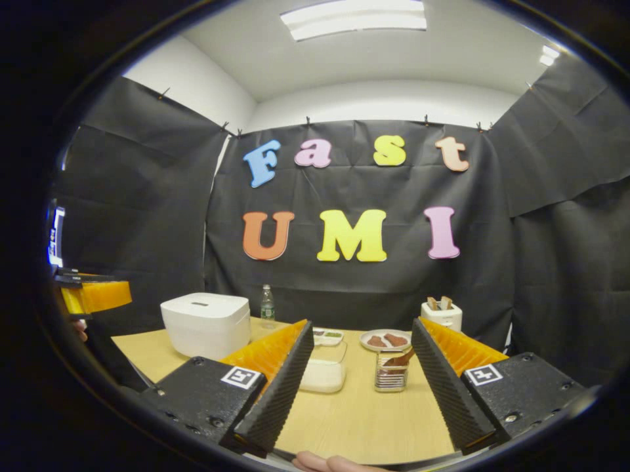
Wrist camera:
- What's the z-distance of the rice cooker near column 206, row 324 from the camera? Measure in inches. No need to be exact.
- Roughly 17 inches.
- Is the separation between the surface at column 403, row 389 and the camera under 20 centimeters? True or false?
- False
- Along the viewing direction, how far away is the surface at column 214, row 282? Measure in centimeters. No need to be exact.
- It's about 119 centimeters away.
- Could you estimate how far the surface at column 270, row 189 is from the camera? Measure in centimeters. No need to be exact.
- Roughly 124 centimeters from the viewpoint.
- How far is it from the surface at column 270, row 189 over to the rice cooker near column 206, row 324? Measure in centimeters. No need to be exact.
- They're about 97 centimeters apart.
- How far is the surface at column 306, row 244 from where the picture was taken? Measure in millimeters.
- The surface at column 306, row 244 sits about 1105 millimeters away.
